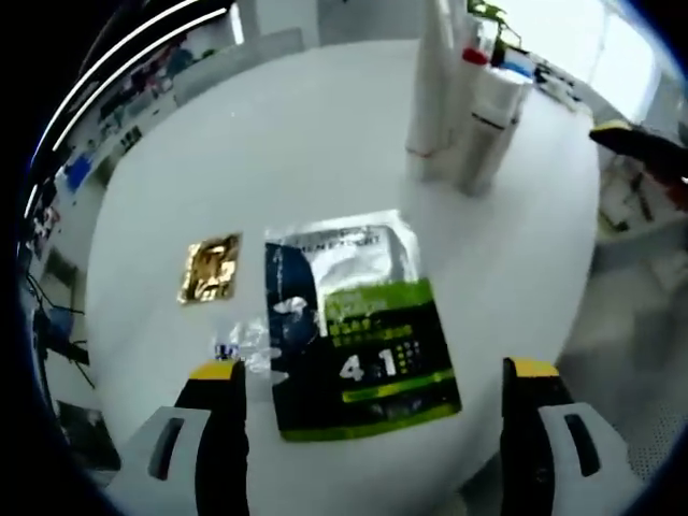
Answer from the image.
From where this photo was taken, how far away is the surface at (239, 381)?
Somewhere near 8.1 cm.

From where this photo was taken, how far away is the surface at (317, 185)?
Somewhere near 20.5 cm.

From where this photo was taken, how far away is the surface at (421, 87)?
Somewhere near 12.0 cm.

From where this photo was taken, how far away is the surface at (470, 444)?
Somewhere near 10.3 cm.

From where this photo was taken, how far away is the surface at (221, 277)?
Somewhere near 16.3 cm.

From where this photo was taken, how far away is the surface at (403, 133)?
Somewhere near 24.6 cm.

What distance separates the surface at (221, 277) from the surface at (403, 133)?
Roughly 25.3 cm.

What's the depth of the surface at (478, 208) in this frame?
About 18.9 cm from the camera.

